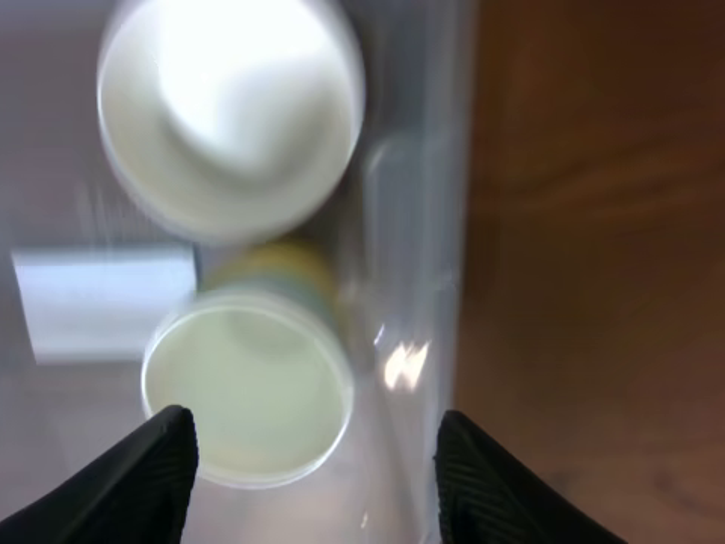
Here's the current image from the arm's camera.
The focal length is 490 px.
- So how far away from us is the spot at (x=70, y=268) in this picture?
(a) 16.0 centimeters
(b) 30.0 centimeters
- b
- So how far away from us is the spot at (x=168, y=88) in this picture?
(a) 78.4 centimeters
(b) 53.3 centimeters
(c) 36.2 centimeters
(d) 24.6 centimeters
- d
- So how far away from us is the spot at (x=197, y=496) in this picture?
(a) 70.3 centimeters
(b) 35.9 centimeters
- b
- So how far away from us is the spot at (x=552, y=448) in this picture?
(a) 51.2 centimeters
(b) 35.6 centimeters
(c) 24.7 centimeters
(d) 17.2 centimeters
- b
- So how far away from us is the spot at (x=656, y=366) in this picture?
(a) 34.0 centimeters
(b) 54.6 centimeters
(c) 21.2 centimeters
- a
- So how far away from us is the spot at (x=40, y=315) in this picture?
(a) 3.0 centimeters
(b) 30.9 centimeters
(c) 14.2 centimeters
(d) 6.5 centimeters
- b
